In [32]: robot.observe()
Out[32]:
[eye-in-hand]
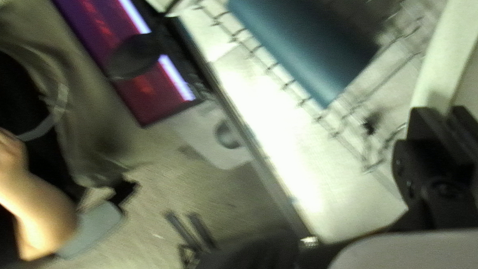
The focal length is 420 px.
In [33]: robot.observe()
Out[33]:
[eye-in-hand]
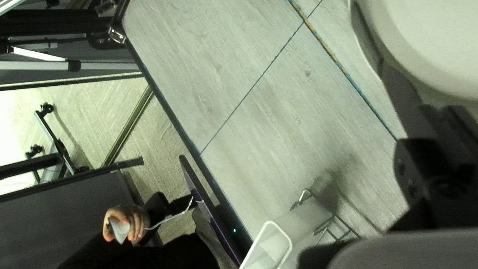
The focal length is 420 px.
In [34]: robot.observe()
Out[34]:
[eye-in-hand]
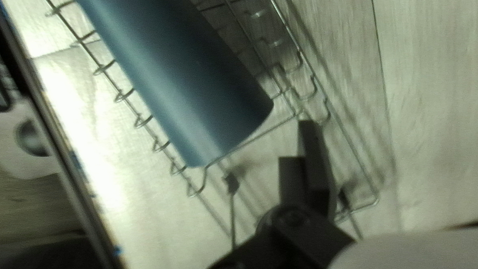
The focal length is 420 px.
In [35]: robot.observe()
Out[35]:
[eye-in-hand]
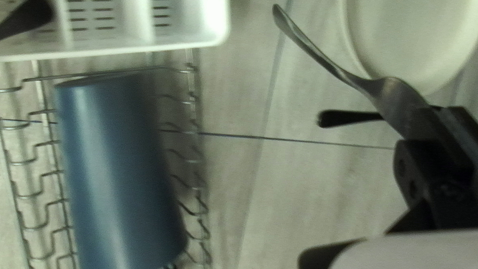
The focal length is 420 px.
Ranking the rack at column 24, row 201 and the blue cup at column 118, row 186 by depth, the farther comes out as the rack.
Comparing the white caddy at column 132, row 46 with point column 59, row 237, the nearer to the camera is the white caddy at column 132, row 46.
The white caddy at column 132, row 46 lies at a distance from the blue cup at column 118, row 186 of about 10 centimetres.
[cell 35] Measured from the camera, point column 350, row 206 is 56 centimetres away.
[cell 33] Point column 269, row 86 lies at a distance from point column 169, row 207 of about 80 centimetres.
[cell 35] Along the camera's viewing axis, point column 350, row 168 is 54 centimetres out.
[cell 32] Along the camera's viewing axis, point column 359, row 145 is 52 centimetres out.
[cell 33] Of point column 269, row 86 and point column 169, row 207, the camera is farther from point column 169, row 207.
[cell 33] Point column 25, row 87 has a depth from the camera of 170 centimetres.
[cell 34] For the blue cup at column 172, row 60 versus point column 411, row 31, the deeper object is point column 411, row 31.
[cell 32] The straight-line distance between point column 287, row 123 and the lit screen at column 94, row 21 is 32 centimetres.
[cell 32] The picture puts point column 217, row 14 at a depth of 51 centimetres.
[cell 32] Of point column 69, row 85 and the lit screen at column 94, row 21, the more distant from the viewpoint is point column 69, row 85.
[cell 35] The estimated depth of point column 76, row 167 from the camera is 30 centimetres.
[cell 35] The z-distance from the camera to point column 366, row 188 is 56 centimetres.
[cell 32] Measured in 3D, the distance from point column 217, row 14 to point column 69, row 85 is 53 centimetres.
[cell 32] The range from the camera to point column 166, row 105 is 61 centimetres.
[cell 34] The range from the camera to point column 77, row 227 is 153 centimetres.
